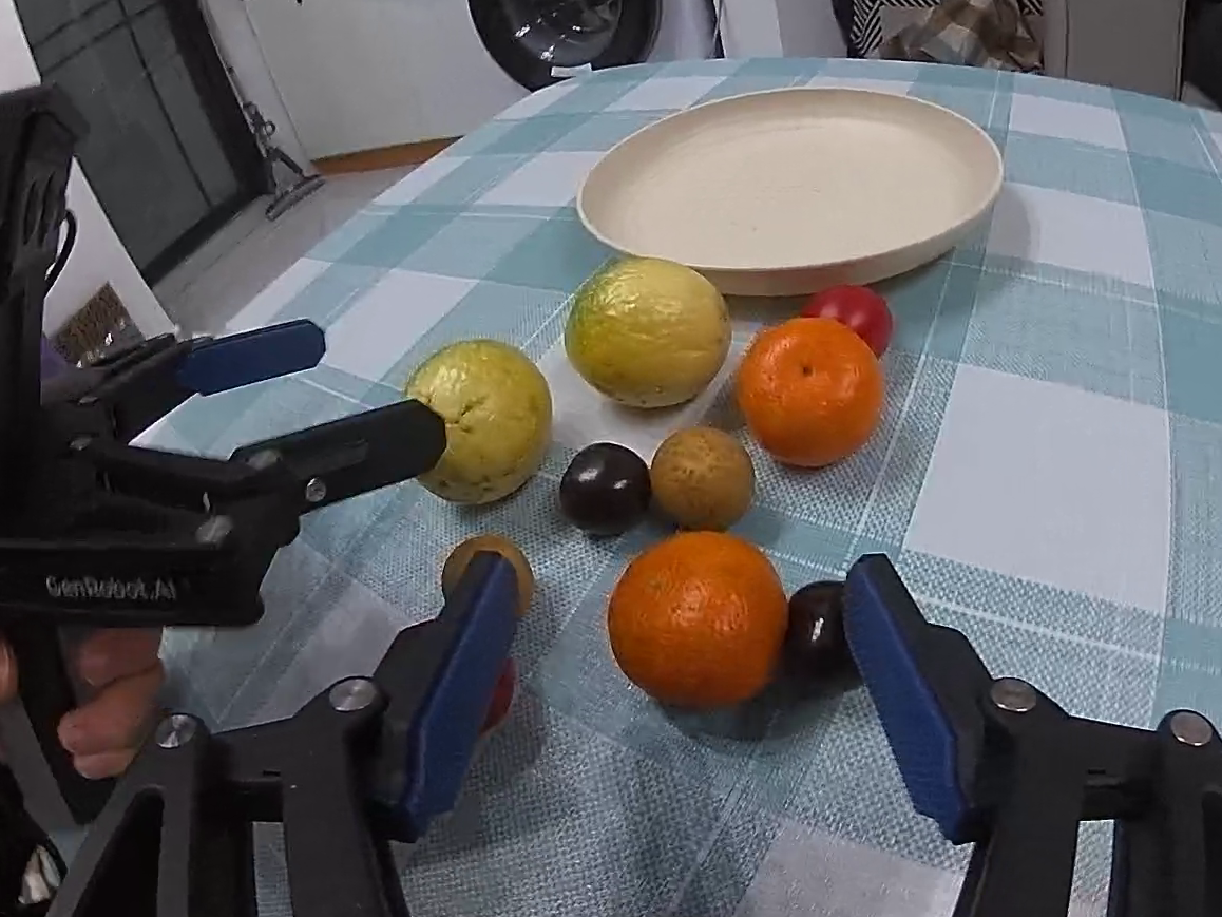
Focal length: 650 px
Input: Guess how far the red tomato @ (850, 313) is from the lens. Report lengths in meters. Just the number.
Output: 0.19
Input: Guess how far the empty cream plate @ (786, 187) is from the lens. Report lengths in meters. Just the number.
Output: 0.30
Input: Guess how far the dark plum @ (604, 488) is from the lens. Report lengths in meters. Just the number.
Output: 0.17
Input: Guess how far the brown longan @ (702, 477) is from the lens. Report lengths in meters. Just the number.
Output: 0.16
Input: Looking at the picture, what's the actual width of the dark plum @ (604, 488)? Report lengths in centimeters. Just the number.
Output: 3
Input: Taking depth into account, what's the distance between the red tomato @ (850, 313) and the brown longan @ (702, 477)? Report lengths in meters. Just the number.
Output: 0.07
